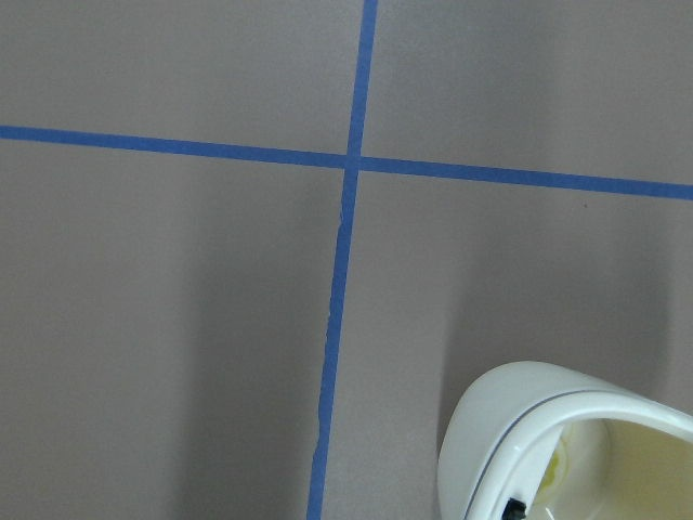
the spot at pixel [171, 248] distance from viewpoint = 14 in
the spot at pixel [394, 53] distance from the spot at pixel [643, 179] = 8 in
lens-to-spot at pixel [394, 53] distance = 14 in
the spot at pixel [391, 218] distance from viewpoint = 14 in
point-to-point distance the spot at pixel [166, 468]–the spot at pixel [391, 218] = 10 in
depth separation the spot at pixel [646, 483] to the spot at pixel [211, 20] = 3 in
